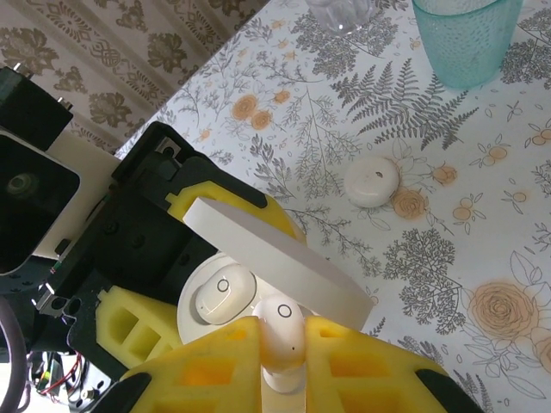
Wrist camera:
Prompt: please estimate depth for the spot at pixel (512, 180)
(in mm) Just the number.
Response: 268

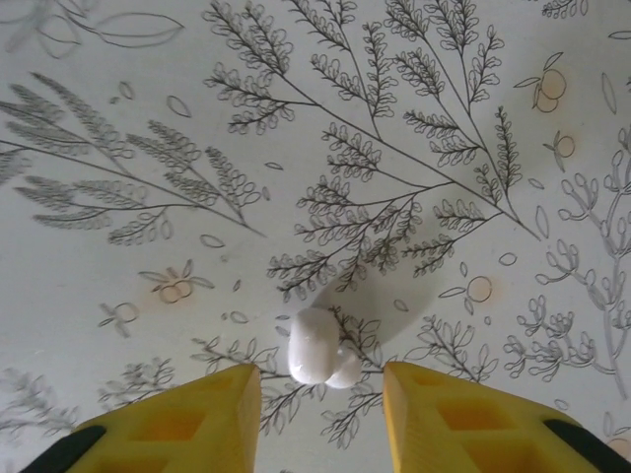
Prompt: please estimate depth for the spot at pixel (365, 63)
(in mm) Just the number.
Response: 110

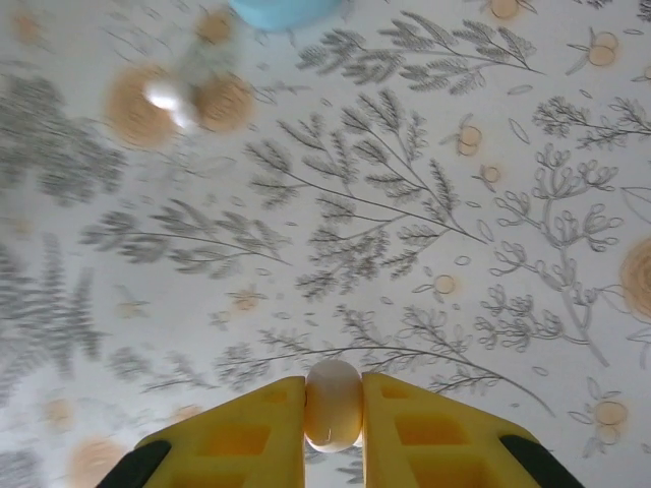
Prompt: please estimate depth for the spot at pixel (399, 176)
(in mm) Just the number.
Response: 187

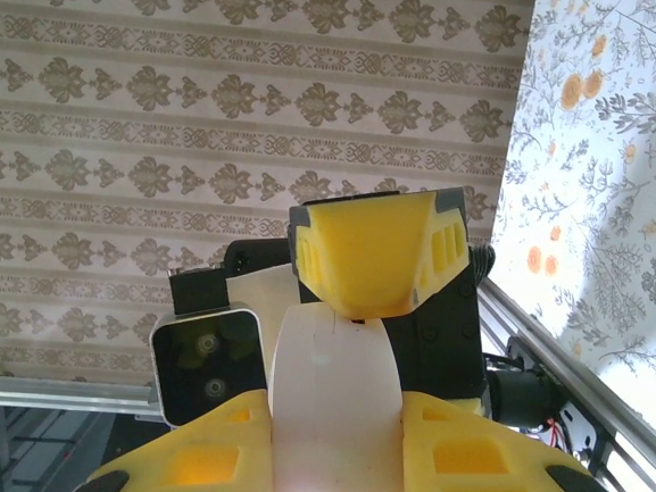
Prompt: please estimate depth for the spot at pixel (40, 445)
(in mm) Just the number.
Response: 3717

